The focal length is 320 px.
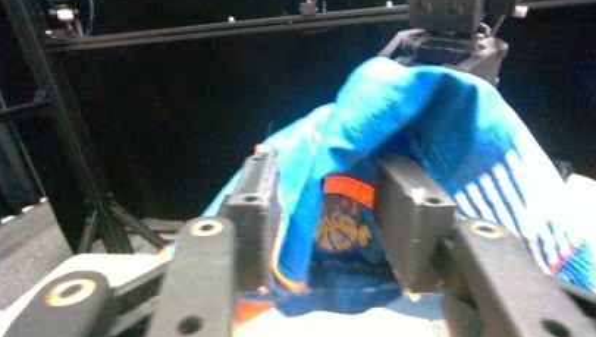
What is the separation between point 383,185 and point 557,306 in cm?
4.9

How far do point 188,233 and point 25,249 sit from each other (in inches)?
87.17

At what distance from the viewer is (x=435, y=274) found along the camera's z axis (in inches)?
3.07

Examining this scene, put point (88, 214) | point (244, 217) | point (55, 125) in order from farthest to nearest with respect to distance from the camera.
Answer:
point (88, 214)
point (55, 125)
point (244, 217)

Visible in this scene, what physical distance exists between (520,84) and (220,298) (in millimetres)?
1177

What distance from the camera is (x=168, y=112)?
125.4 centimetres

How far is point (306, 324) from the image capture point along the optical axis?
0.40 meters

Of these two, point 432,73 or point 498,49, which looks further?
point 498,49

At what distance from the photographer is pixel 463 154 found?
0.10 metres

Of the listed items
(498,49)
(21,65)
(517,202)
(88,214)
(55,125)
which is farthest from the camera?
(88,214)

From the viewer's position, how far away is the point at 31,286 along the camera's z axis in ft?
4.65

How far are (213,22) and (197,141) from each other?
0.46 metres

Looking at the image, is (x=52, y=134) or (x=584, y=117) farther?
(x=52, y=134)

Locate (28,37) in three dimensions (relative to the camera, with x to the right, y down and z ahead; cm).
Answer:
(-91.8, -44.8, 107.6)

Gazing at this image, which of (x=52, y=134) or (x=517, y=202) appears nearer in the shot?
(x=517, y=202)

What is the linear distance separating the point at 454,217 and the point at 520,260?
0.02 meters

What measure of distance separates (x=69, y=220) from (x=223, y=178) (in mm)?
696

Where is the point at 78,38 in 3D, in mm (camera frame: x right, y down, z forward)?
(-767, -454, 1103)

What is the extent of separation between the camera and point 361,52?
995 mm

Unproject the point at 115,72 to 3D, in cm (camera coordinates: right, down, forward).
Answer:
(-70.7, -37.2, 122.3)

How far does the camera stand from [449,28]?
0.20 meters

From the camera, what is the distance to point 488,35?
0.668 feet

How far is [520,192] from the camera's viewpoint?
0.351ft
